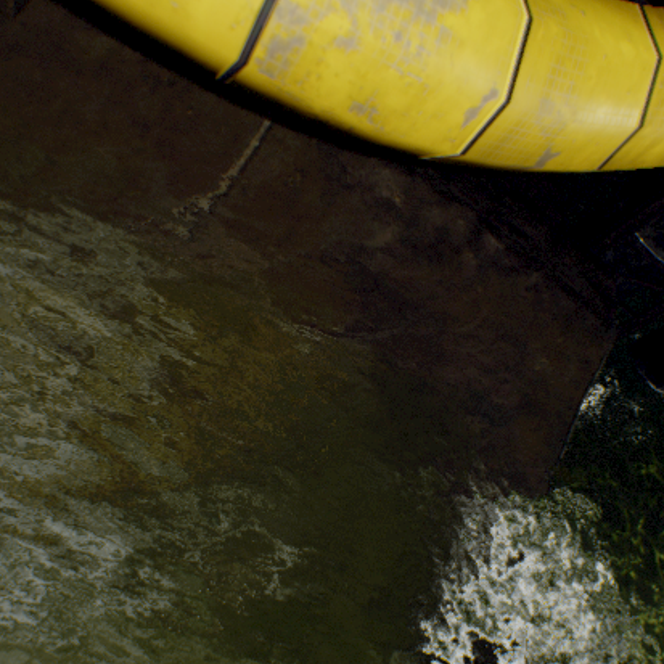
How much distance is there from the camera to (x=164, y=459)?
1.23 m

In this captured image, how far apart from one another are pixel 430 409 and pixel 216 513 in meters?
0.77

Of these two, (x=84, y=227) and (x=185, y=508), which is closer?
(x=185, y=508)

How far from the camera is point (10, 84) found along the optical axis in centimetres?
143

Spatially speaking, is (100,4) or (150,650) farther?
(150,650)

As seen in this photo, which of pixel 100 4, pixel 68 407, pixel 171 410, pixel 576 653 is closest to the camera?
pixel 100 4

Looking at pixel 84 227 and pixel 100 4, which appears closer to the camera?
pixel 100 4

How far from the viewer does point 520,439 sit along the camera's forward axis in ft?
5.80

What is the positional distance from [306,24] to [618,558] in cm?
1141

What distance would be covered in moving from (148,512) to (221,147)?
3.47 feet

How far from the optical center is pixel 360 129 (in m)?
1.14

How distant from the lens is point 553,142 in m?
1.28

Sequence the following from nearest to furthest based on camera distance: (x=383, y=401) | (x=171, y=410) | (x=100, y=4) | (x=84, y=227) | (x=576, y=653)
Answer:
(x=100, y=4), (x=171, y=410), (x=84, y=227), (x=383, y=401), (x=576, y=653)

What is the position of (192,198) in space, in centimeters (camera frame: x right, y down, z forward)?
(-40, -38, 153)

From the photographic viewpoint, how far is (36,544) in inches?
45.2

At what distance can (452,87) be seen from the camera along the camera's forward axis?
1.05 metres

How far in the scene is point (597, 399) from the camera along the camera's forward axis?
5439 millimetres

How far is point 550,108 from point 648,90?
0.32 m

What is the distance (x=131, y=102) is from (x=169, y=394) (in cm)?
85

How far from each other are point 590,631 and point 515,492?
8.96m

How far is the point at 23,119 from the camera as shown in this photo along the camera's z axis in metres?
1.42

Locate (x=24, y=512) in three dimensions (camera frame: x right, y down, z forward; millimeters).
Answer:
(-702, 415, 1158)

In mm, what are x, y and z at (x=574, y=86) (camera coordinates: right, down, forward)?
(544, -544, 1195)
